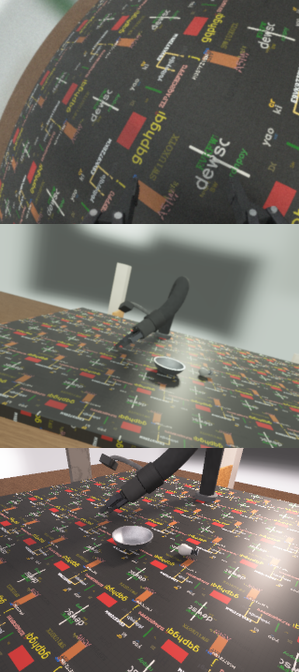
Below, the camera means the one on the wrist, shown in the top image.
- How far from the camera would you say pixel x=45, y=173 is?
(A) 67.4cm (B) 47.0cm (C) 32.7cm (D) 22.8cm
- D
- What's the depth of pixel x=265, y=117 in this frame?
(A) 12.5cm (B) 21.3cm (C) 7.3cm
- A
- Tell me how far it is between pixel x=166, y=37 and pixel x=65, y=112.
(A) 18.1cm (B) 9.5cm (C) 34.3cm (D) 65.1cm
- A
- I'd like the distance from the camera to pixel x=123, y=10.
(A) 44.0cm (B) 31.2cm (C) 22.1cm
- B
